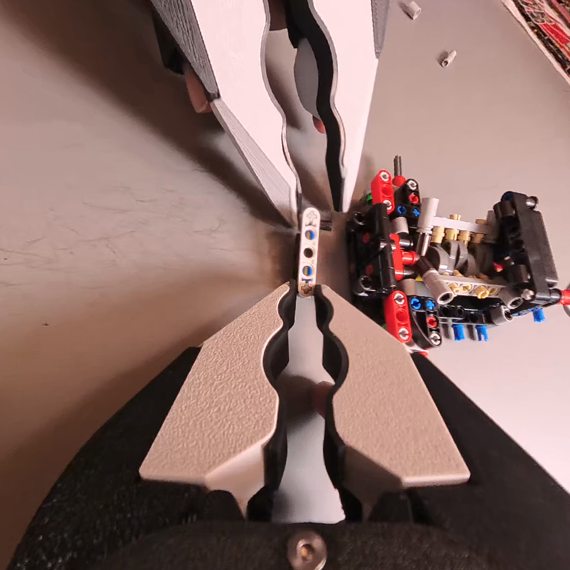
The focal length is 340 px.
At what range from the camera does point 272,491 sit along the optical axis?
12.8cm

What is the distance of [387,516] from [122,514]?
0.045m

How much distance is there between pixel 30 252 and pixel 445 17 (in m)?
0.332

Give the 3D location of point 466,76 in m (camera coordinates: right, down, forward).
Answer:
(0.139, -0.153, 0.260)

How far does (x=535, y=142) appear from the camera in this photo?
9.95 inches

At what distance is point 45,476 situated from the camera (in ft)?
0.388

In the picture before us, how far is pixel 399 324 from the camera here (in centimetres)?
14.2

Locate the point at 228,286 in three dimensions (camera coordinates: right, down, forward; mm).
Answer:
(-25, 3, 159)

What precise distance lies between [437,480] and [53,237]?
165 mm

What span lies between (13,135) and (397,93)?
8.54 inches

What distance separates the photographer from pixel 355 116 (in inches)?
5.98

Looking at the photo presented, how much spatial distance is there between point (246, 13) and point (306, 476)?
0.580 ft

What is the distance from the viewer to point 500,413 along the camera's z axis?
16.4 centimetres

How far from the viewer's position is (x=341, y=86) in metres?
0.146

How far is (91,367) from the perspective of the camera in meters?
0.135

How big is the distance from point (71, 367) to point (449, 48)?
325 mm

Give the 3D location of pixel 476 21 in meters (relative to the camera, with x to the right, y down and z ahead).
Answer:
(0.161, -0.213, 0.289)

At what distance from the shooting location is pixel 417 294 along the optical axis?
153 millimetres
